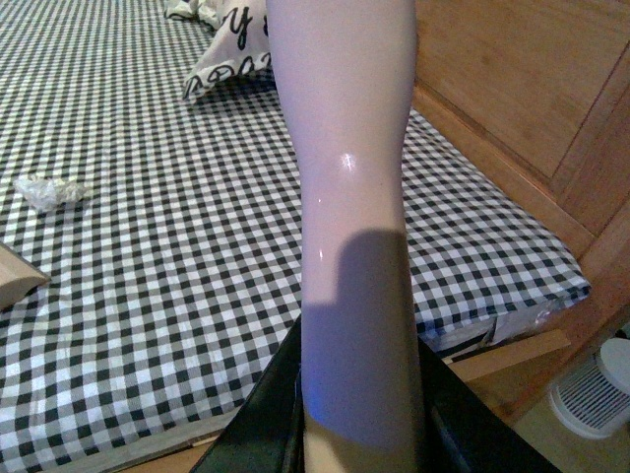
| the trash width across | 0.038 metres |
| Distance (the trash near (47, 190), the pale brush handle near (346, 149)) | 0.498 metres |
| the trash or the pale brush handle nearer camera | The pale brush handle |
